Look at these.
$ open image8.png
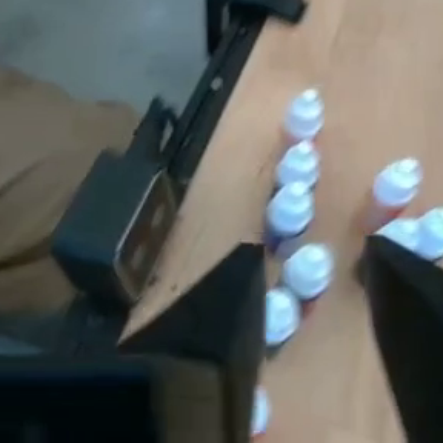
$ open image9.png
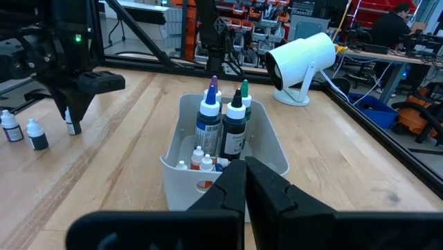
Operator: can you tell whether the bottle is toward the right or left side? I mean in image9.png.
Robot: Left.
